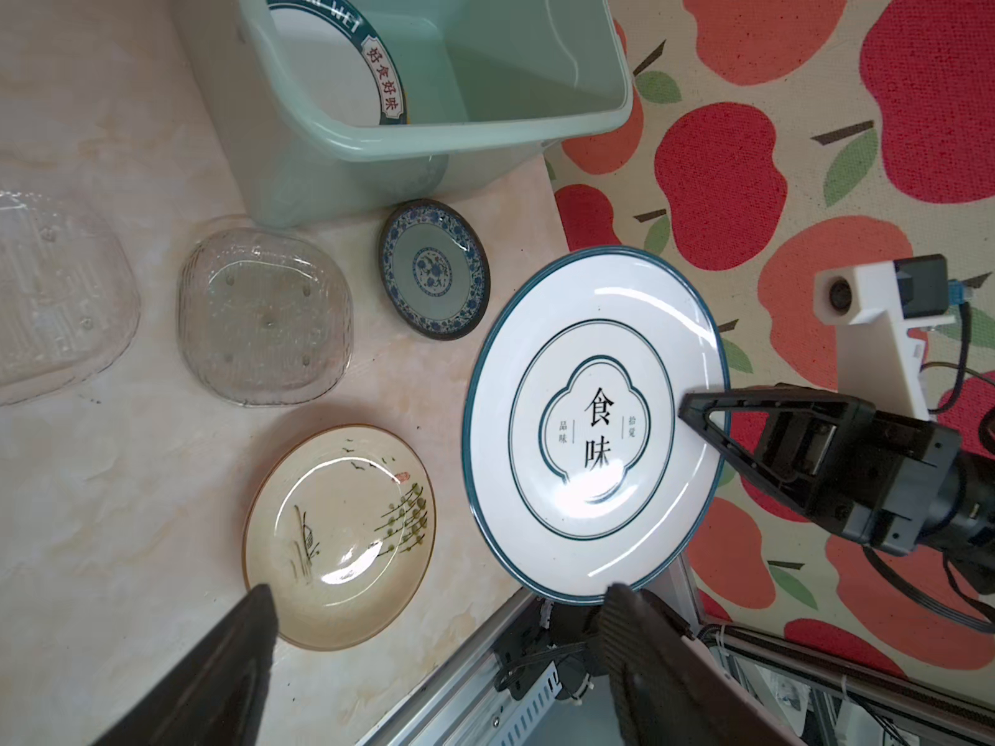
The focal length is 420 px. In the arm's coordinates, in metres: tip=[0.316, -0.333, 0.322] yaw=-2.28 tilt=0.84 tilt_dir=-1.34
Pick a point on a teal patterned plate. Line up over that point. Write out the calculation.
Teal patterned plate: at (432, 268)
Spot straight below the gripper: (230, 489)
Gap right in the picture: about 0.192 m
Gap up in the picture: about 0.223 m
Picture right, in the arm's axes = (cos(yaw), sin(yaw)) = (cos(-2.28), sin(-2.28)) = (-0.651, -0.759)
Picture up, in the arm's axes = (-sin(yaw), cos(yaw)) = (0.759, -0.651)
Move = gap right * picture right + gap up * picture up = 0.192 * (-0.651, -0.759) + 0.223 * (0.759, -0.651) = (0.044, -0.291) m
Goal = tip + move = (0.316, -0.333) + (0.044, -0.291) = (0.360, -0.624) m
Distance to move = sqrt(0.044^2 + (-0.291)^2) = 0.294 m
Already lined up (within 0.02 m)? 0.294 >= 0.02, so no
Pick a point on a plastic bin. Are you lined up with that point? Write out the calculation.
Plastic bin: at (435, 138)
Spot straight below the gripper: (230, 489)
Gap right in the picture: about 0.072 m
Gap up in the picture: about 0.211 m
Picture right, in the arm's axes = (cos(yaw), sin(yaw)) = (cos(-2.28), sin(-2.28)) = (-0.651, -0.759)
Picture up, in the arm's axes = (-sin(yaw), cos(yaw)) = (0.759, -0.651)
Move = gap right * picture right + gap up * picture up = 0.072 * (-0.651, -0.759) + 0.211 * (0.759, -0.651) = (0.113, -0.192) m
Goal = tip + move = (0.316, -0.333) + (0.113, -0.192) = (0.429, -0.525) m
Distance to move = sqrt(0.113^2 + (-0.192)^2) = 0.223 m
Lined up (within 0.02 m)? 0.223 >= 0.02, so no
